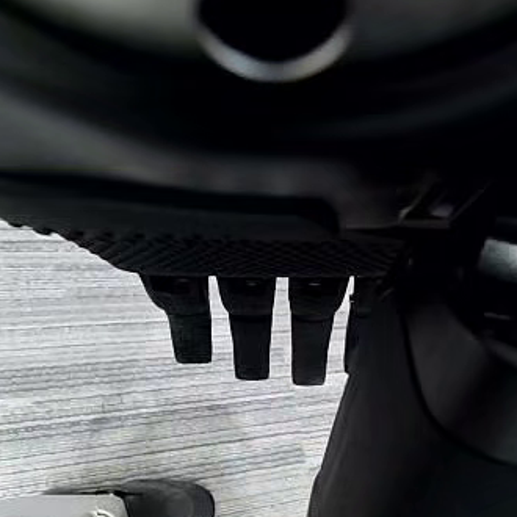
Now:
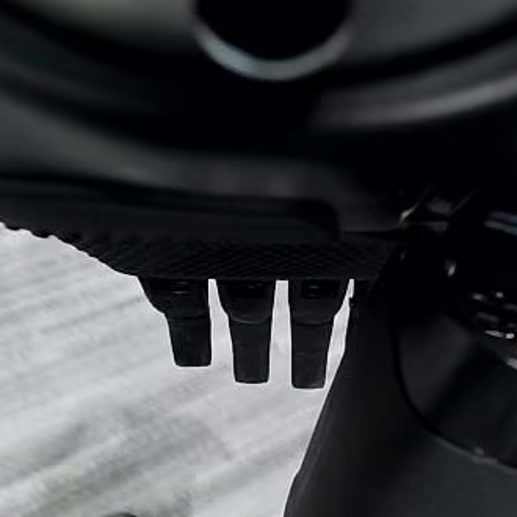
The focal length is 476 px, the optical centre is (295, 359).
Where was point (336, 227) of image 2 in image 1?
on the gripper
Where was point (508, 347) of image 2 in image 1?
on the gripper
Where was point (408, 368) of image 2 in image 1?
on the gripper
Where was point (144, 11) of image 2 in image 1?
on the gripper
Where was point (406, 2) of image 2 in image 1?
on the gripper
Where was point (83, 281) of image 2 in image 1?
hidden
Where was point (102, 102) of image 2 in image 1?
on the gripper
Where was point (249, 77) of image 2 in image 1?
on the gripper
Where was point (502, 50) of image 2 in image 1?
on the gripper
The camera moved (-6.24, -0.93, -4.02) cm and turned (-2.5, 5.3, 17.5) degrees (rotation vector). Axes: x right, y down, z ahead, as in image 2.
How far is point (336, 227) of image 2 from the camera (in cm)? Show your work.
Same point in image 1: it moves with the camera, so can't triangulate
Estimated depth ≈ 6.1 cm
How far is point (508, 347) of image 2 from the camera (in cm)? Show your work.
Same point in image 1: it moves with the camera, so can't triangulate
Estimated depth ≈ 5.0 cm
